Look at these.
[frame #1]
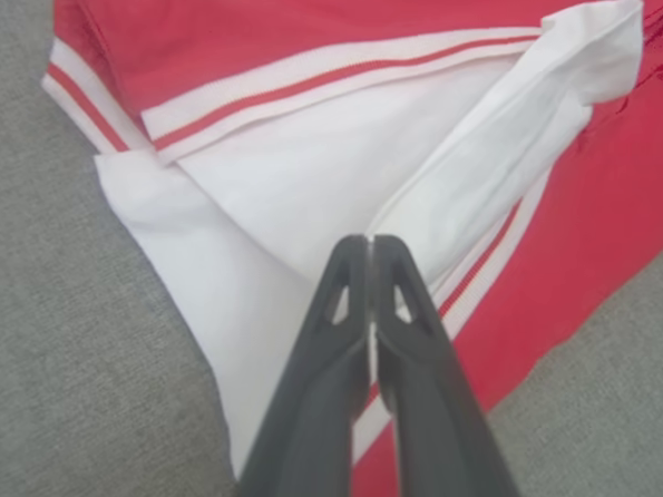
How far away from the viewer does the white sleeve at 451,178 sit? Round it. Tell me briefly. The depth is 6 inches.
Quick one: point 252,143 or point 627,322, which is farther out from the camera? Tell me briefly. The farther one is point 627,322.
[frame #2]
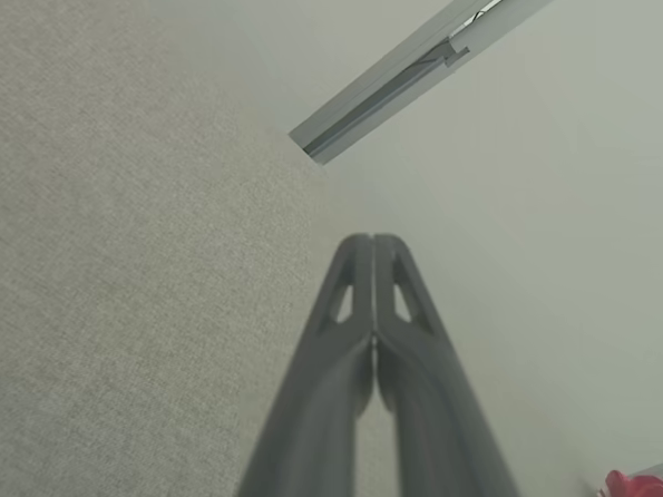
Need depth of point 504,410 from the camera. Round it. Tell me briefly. I'd say 18 inches.
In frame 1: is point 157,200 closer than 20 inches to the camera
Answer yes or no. Yes
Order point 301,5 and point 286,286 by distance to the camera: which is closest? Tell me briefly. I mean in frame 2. It looks like point 286,286 is nearer.
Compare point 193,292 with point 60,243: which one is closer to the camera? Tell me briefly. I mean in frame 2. point 60,243
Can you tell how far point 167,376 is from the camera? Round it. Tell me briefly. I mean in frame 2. 9 inches from the camera.
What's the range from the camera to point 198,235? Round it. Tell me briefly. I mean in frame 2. About 11 inches from the camera.
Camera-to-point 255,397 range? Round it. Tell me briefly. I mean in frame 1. 6 inches, roughly.
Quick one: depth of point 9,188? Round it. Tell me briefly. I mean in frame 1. Close to 7 inches.
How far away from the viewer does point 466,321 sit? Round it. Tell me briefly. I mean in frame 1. Its depth is about 7 inches.
